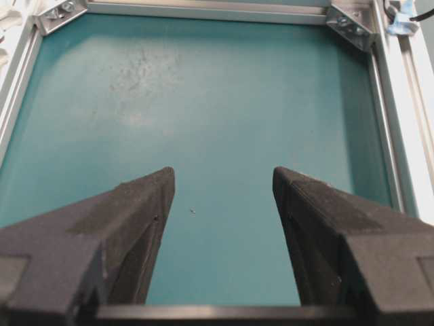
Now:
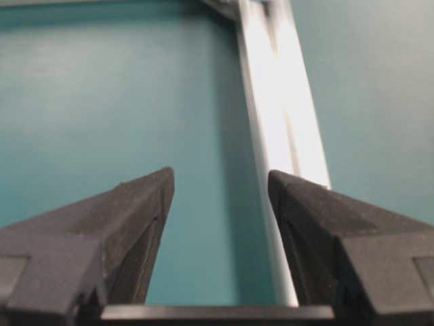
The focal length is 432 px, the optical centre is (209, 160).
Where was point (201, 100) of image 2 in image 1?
[332, 122]
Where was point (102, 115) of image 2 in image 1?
[238, 126]
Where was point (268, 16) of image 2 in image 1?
[404, 50]
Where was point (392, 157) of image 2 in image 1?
out of view
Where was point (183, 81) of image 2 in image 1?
[315, 103]
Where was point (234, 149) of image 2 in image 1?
[365, 173]
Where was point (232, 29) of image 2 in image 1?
[363, 60]
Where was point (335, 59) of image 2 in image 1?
out of view
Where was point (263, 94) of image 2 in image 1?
[403, 122]
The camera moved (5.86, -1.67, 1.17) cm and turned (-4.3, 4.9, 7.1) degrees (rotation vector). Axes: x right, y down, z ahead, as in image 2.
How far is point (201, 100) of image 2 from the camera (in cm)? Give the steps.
Match in image 1: (332, 122)
Lens distortion: small
With the camera's turn undone = (332, 122) rotated by (4.3, -4.9, -7.1) degrees = (287, 78)
Shift in x = 287 - 201 = 86 px
Pixels from centre = 287 - 209 = 78 px
Depth = (focal length · move right - pixels from centre · move ahead) / shift = (432 · 5.86 - 78 · 1.17) / 86 = (2531.52 - 91.26) / 86 = 2440.26 / 86 = 28.4 cm
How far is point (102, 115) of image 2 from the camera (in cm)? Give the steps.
Match in image 1: (238, 126)
Lens distortion: small
With the camera's turn undone = (238, 126) rotated by (4.3, -4.9, -7.1) degrees = (195, 92)
Shift in x = 195 - 102 = 93 px
Pixels from centre = 195 - 209 = -14 px
Depth = (focal length · move right - pixels from centre · move ahead) / shift = (432 · 5.86 - (-14) · 1.17) / 93 = (2531.52 - (-16.38)) / 93 = 2547.9 / 93 = 27.4 cm
